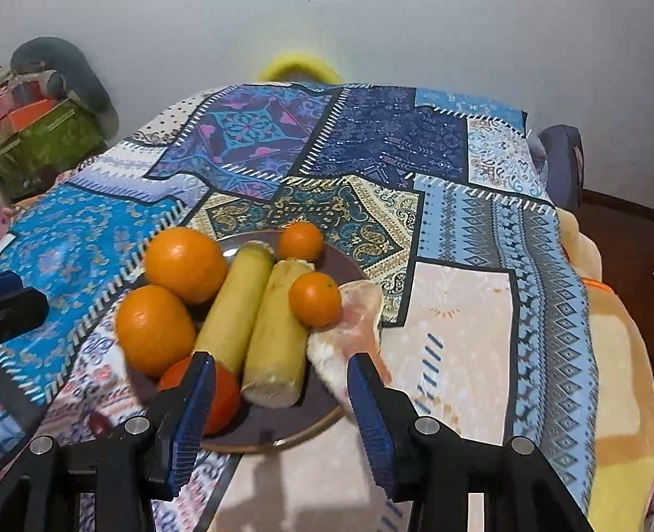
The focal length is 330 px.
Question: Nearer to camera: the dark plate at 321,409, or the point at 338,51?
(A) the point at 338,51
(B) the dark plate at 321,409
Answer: (B)

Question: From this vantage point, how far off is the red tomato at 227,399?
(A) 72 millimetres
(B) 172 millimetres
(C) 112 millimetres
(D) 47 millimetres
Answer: (B)

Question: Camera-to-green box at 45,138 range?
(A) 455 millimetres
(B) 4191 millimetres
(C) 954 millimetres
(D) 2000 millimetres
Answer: (C)

